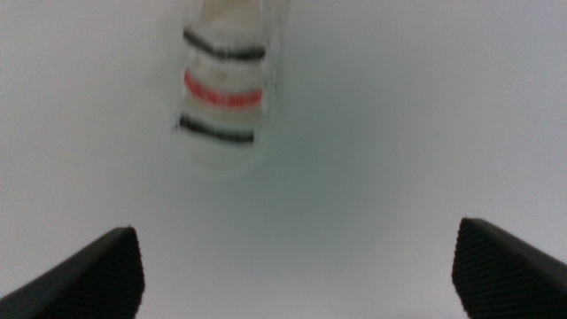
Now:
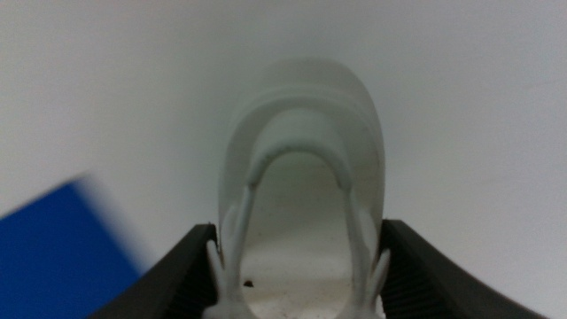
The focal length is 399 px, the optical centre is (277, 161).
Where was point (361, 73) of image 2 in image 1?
out of view
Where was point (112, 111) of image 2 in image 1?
out of view
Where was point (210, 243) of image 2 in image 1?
on the gripper
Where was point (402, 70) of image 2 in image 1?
out of view
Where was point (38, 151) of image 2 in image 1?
out of view
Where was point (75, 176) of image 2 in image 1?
out of view
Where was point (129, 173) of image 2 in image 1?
out of view
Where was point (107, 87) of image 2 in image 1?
out of view
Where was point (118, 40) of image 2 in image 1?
out of view
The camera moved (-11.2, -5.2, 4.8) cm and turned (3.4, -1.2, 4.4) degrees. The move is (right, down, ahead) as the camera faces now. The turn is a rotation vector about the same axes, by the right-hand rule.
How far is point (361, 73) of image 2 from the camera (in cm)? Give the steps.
Same point in image 1: out of view, so can't triangulate
Estimated depth ~ 18.4 cm
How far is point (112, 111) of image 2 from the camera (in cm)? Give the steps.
Same point in image 1: out of view, so can't triangulate
Estimated depth ~ 19.2 cm
